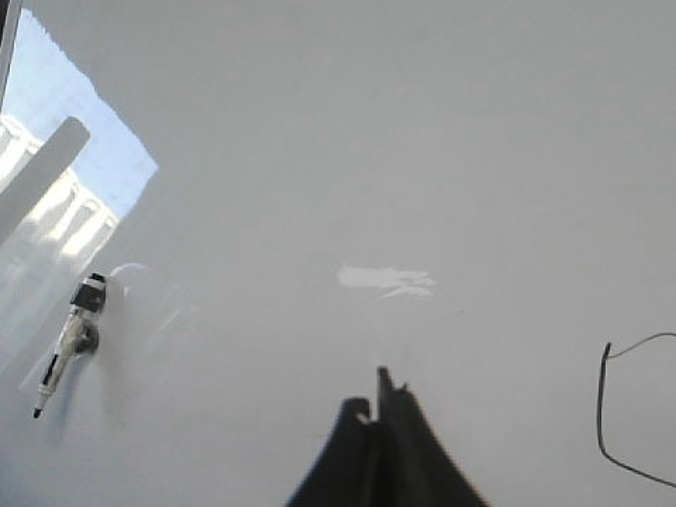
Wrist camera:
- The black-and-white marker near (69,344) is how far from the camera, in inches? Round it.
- 26 in.
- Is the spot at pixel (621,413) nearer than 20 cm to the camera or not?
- No.
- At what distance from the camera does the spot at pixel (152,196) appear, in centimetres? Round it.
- 64 cm.
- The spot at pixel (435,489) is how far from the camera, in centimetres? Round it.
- 8 cm.
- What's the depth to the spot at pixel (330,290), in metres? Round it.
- 0.52 m.
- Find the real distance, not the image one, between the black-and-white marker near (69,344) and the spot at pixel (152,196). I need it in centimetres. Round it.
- 16 cm.
